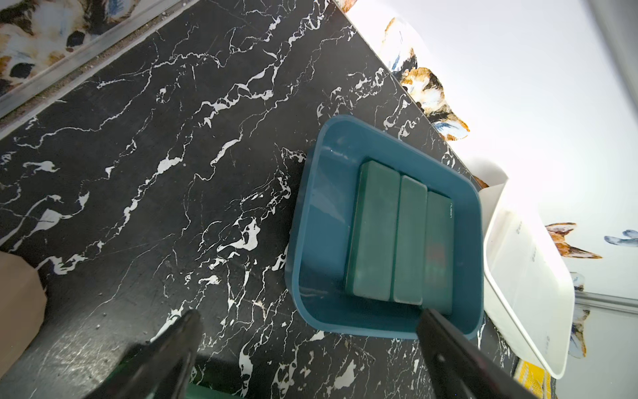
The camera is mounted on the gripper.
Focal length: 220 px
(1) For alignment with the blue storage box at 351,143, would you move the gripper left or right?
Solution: right
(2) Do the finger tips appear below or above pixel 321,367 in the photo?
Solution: Above
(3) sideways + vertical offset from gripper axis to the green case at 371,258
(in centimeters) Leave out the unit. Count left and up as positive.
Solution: [-8.7, -14.0]
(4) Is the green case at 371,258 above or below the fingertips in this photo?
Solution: Above
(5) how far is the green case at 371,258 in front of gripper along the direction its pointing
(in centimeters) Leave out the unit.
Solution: 19.2
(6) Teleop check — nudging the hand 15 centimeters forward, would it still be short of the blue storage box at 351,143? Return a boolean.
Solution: True
